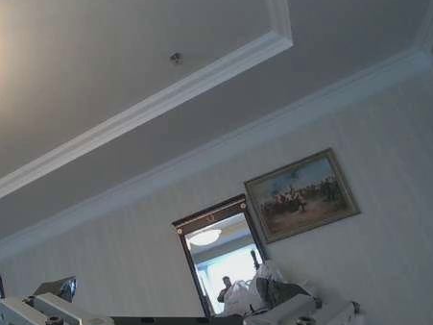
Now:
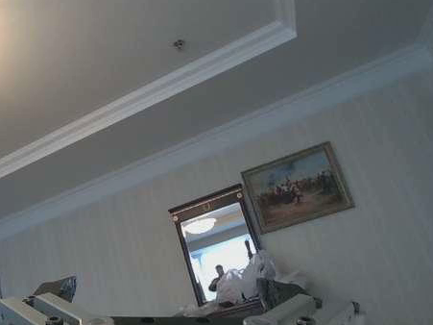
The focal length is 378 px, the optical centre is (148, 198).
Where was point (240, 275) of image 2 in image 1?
[247, 286]
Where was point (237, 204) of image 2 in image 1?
[241, 214]
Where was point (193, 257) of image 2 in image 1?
[199, 269]
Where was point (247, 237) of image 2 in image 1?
[253, 248]
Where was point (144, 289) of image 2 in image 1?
[151, 304]
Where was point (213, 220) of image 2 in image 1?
[218, 231]
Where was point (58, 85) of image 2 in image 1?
[57, 102]
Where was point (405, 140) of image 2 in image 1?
[408, 144]
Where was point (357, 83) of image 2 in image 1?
[356, 88]
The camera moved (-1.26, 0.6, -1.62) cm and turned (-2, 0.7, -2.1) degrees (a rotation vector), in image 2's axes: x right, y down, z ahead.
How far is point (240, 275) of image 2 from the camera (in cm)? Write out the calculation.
Match in image 1: (247, 286)
Lens distortion: small
Corrected for the turn = (247, 286) rotated by (2, -0.7, 2.1) degrees = (238, 275)
Disparity in x = 238 - 240 = -2 px, too small to triangulate
Estimated depth ≈ 315.2 cm
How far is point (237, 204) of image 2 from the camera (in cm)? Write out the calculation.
Match in image 1: (241, 214)
Lens distortion: small
Corrected for the turn = (241, 214) rotated by (2, -0.7, 2.1) degrees = (236, 204)
Disparity in x = 236 - 237 = -1 px, too small to triangulate
Estimated depth ≈ 348.8 cm
